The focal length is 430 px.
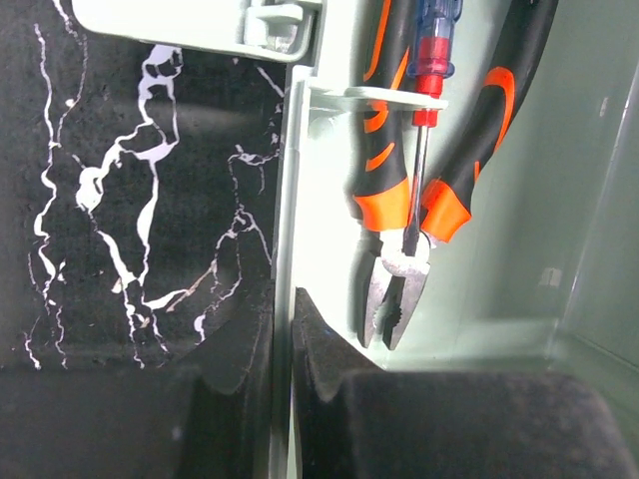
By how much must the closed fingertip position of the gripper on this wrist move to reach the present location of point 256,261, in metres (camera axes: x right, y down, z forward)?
(-0.019, -0.008, 0.072)

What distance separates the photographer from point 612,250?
25.1 cm

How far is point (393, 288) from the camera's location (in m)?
0.229

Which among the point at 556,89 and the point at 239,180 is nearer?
the point at 239,180

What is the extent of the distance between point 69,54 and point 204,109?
0.060 meters

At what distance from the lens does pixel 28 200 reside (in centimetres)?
18.5

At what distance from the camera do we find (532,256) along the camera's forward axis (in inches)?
10.46

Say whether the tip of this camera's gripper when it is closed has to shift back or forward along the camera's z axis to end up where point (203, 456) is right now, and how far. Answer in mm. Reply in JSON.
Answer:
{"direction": "back", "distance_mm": 107}

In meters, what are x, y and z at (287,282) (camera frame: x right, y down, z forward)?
(-0.009, 0.012, 0.119)

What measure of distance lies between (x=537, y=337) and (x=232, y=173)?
0.706ft

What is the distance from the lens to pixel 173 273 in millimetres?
212

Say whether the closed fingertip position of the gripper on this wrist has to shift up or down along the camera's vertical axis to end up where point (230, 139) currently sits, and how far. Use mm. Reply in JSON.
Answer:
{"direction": "up", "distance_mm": 66}

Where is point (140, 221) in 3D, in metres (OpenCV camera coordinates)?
(-0.086, -0.009, 0.201)

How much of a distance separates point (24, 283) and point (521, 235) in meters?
0.268

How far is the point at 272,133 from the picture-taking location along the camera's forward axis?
0.675 feet

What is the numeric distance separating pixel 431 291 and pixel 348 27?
5.78 inches

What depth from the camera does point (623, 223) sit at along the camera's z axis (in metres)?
0.245

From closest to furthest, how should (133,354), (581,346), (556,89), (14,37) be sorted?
1. (14,37)
2. (133,354)
3. (556,89)
4. (581,346)

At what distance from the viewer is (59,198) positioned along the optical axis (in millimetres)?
189

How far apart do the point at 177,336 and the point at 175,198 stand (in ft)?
0.241

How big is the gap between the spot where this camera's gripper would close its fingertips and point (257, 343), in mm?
58

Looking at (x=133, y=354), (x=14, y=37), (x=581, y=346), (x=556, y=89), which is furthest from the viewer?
(x=581, y=346)

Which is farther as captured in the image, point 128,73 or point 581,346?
point 581,346

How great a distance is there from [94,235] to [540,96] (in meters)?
0.239

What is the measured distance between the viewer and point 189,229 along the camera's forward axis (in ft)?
0.681

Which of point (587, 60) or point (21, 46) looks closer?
point (21, 46)

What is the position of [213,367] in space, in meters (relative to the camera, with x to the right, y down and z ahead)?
(-0.019, 0.023, 0.077)
